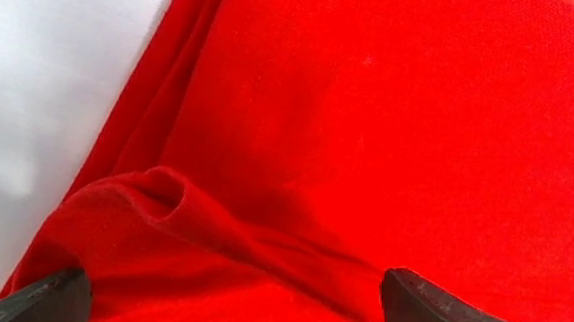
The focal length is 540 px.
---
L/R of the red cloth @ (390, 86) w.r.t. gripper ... right
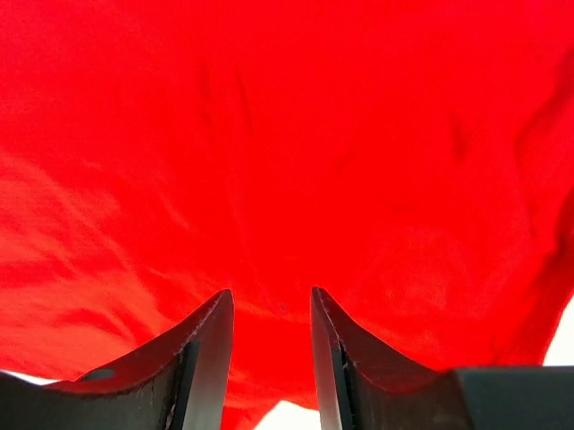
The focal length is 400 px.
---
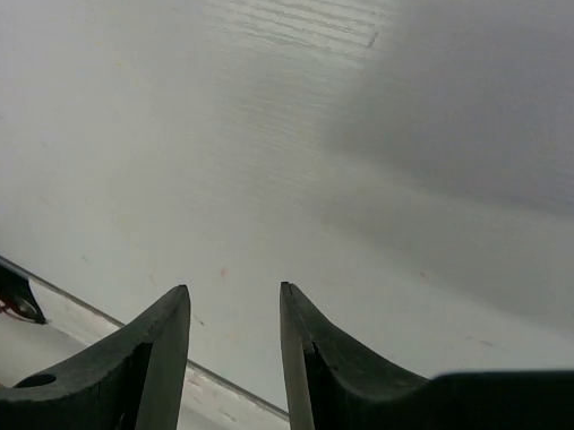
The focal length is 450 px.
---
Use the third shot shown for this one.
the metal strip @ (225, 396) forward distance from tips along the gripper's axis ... 2.3 inches
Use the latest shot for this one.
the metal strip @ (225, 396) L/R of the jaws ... left
